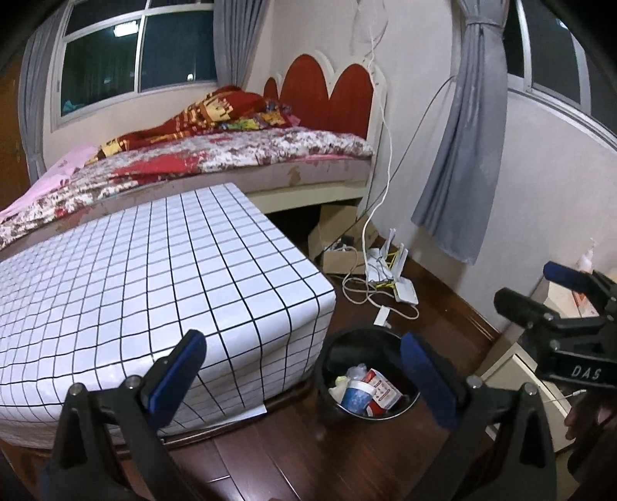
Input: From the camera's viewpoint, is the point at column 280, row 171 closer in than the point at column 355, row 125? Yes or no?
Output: yes
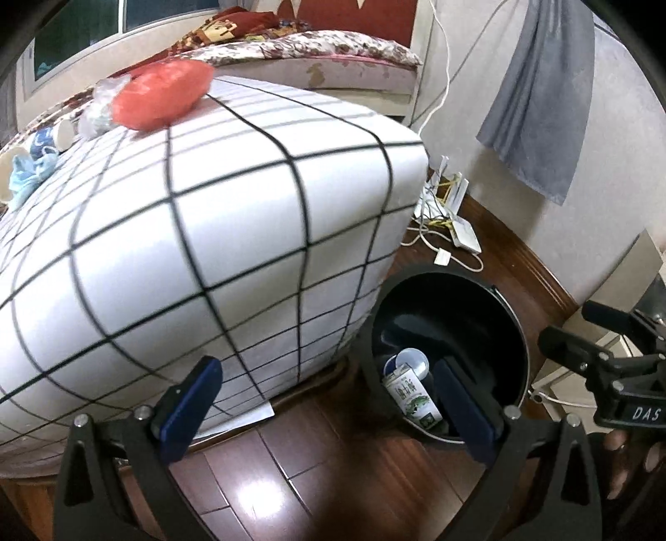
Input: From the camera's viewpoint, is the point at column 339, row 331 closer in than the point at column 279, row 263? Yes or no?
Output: no
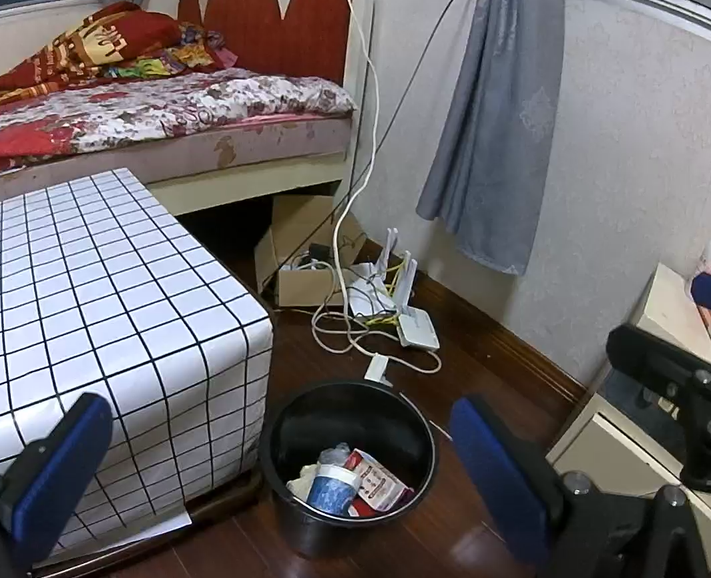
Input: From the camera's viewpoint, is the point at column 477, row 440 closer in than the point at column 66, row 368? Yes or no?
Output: yes
